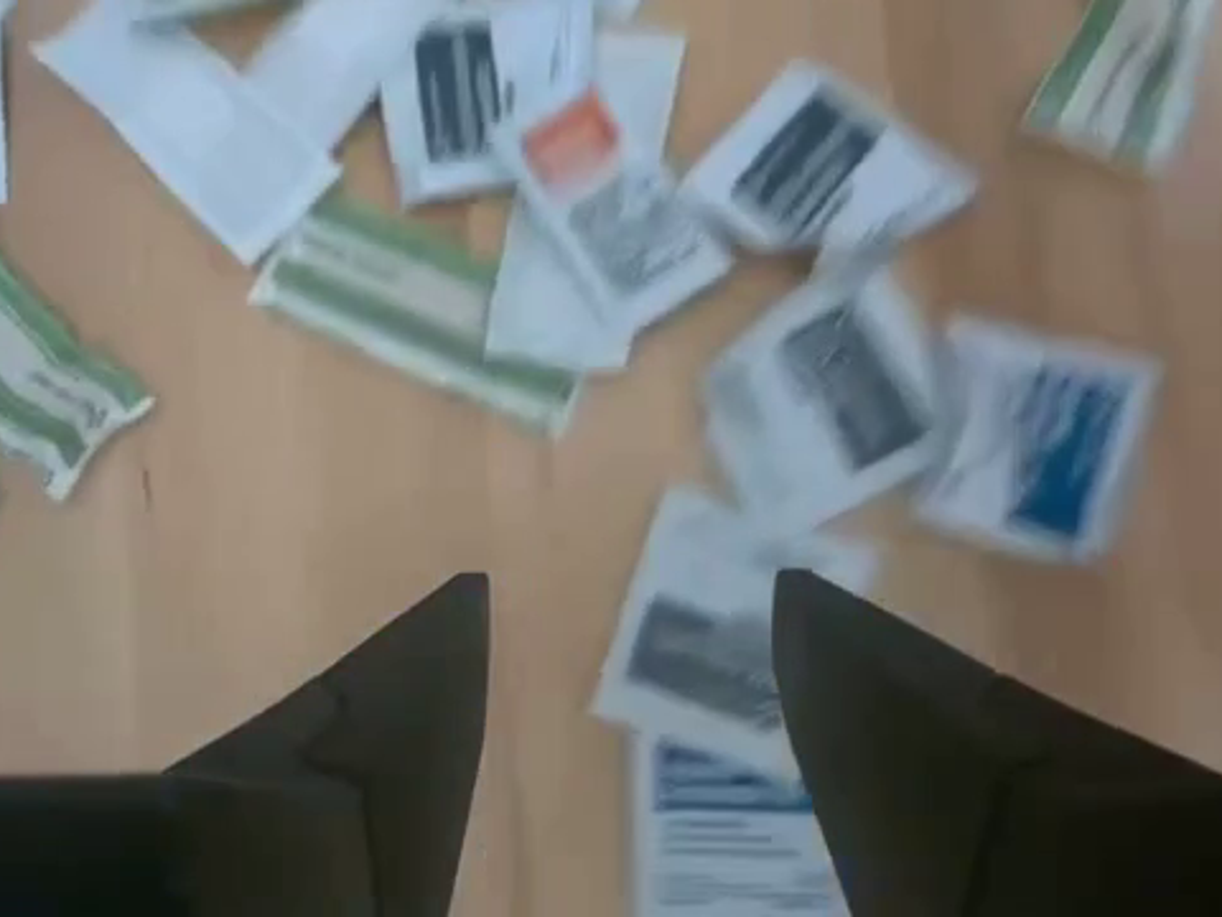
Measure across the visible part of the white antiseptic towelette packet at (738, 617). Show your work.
Real span ≈ 5.2 cm
Edge pixels: (696, 748), (767, 533)
Span in pixels = √((767 - 696)² + (748 - 533)²) = 226 px
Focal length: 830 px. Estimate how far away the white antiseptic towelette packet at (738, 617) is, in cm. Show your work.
Depth = focal length × real span / span in pixels = 830 × 5.2 / 226 = 19.1 cm
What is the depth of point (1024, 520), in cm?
18.7
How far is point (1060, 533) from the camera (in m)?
0.186
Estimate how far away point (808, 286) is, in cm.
19.7
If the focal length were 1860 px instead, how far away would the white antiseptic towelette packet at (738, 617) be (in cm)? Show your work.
Depth = focal length × real span / span in pixels = 1860 × 5.2 / 226 = 42.8 cm
